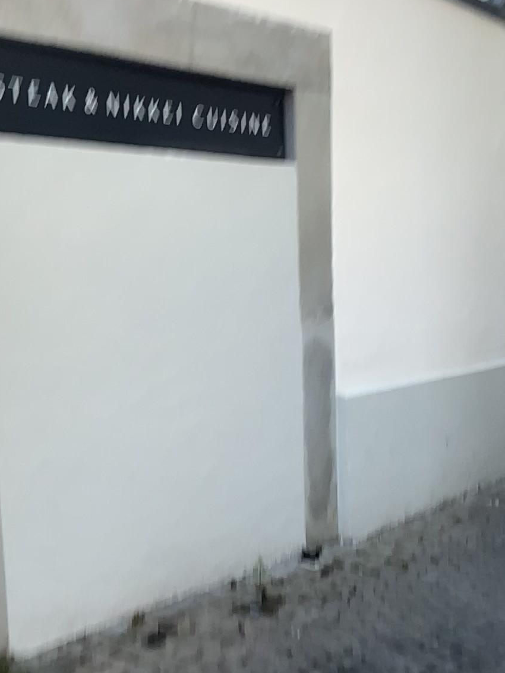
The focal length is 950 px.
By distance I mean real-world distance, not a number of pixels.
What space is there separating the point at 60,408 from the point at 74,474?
0.23 m

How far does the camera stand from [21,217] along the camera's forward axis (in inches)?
113

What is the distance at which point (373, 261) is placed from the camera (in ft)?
14.0

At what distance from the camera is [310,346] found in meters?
3.94

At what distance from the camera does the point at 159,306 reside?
3313 mm

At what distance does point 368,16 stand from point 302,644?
2694mm

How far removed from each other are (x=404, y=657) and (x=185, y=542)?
0.94 m

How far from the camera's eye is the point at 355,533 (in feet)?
13.6

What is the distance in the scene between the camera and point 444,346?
4.83 metres

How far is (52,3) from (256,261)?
123 cm

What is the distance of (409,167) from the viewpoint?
14.8 feet

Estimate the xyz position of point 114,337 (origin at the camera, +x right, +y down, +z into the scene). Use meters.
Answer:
(-0.46, 0.00, 3.16)

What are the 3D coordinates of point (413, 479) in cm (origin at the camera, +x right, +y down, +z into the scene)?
(77, 68, 453)

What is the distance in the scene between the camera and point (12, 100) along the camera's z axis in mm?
2848

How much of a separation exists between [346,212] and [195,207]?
2.88 ft

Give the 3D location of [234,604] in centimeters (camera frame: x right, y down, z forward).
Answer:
(-6, 91, 320)

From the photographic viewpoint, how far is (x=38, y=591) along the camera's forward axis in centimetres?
295
